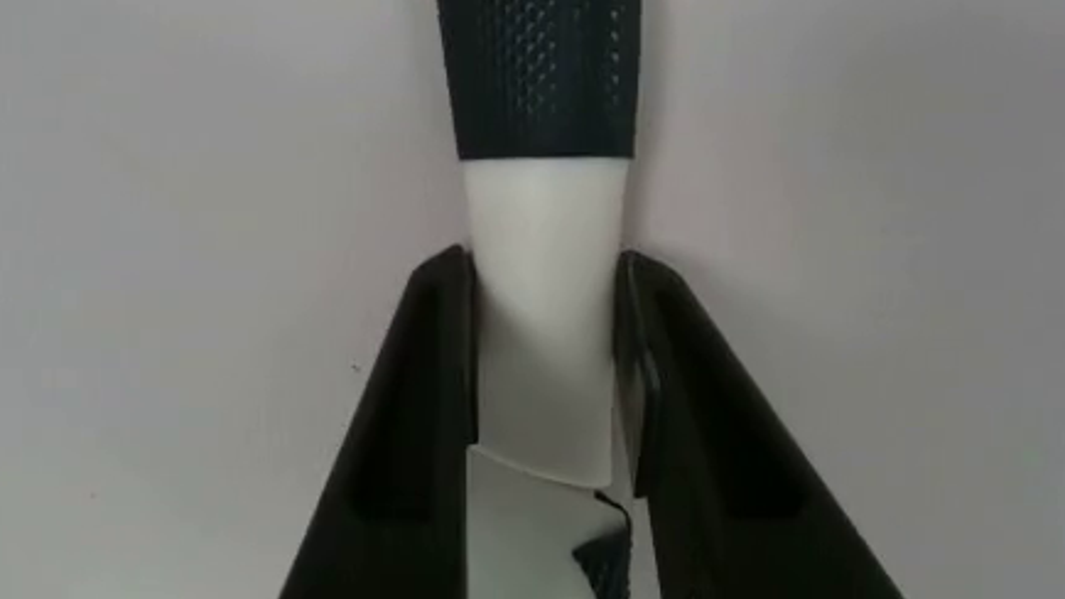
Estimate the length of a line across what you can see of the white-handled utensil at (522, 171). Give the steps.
True size ≈ 2.4 cm
Edge pixels: (465, 175), (630, 165)
Size in the image = √((630 - 465)² + (175 - 165)²) = 165 px
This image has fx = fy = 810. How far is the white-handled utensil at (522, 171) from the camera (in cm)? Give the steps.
Distance from the camera = focal length × true size / size in the image = 810 × 2.4 / 165 = 11.8 cm
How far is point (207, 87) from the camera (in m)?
0.127
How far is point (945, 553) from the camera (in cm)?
13.9
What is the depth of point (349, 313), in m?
0.133
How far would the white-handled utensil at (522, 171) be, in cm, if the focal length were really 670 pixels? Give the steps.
Distance from the camera = focal length × true size / size in the image = 670 × 2.4 / 165 = 9.7 cm
